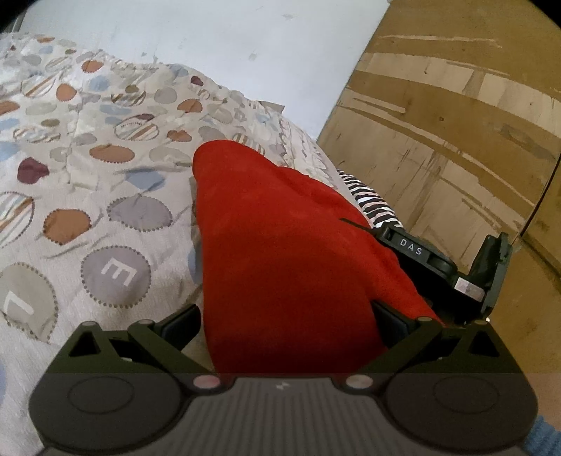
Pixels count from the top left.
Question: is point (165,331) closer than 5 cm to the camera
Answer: No

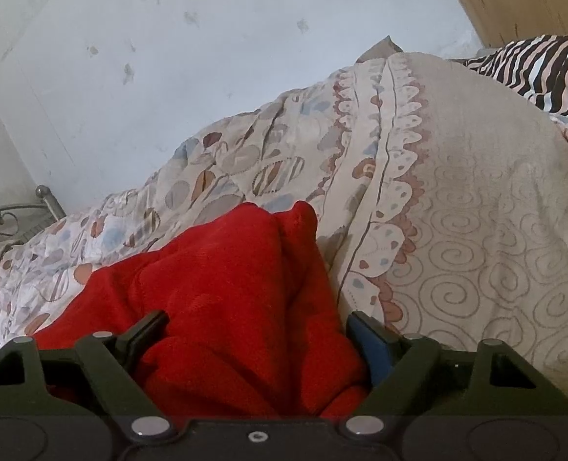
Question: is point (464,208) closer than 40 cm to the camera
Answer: Yes

